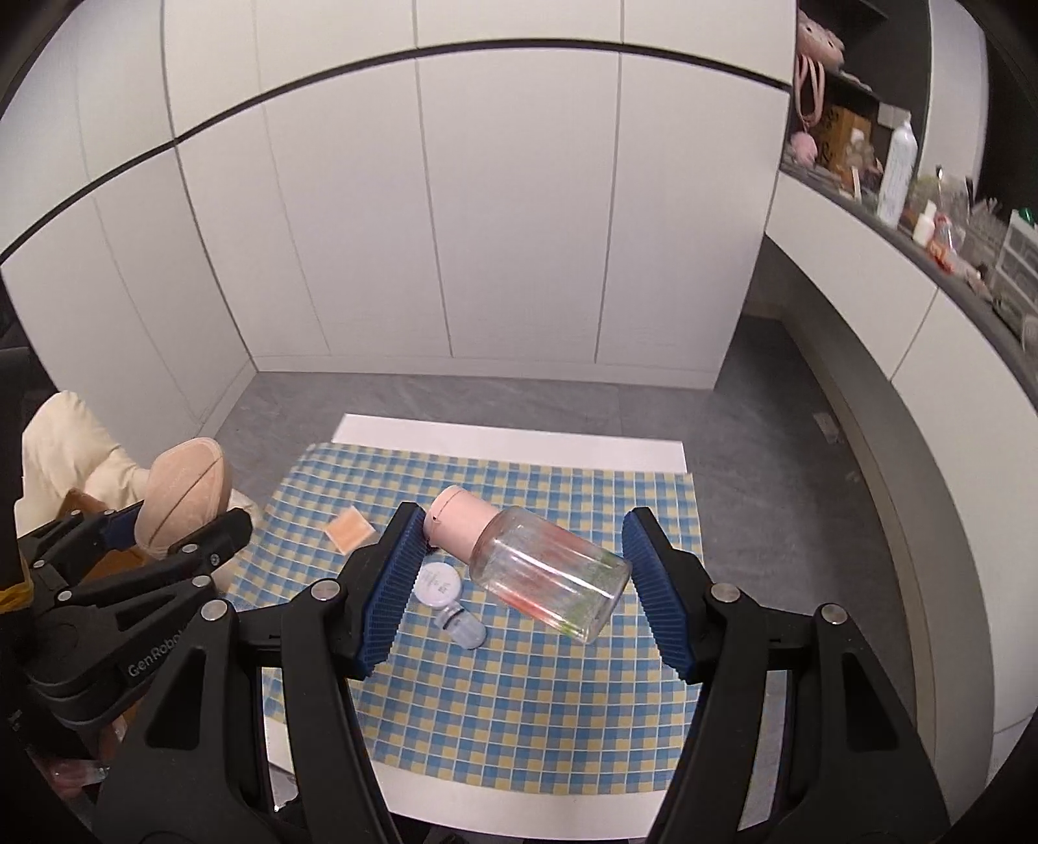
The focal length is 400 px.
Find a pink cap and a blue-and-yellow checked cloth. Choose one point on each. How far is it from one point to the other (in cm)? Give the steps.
Pink cap: at (455, 520), depth ~ 10.6 cm
Blue-and-yellow checked cloth: at (535, 710), depth ~ 34.3 cm
Gap across the image ~ 28.9 cm
Depth gap = 34.3 - 10.6 = 23.7 cm
Total distance = sqrt(gap across the image**2 + depth gap**2) = sqrt(28.9**2 + 23.7**2) = 37.4 cm
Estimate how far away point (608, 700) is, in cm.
34.6
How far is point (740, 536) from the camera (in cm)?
96.4
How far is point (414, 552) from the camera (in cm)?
10.1
